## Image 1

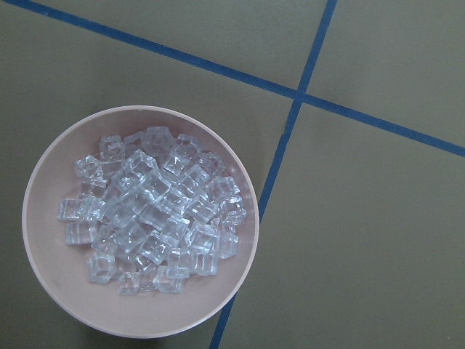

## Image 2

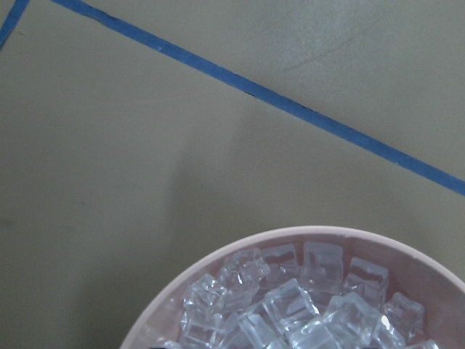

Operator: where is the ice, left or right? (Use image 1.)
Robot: Left
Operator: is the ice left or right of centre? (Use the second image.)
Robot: Right
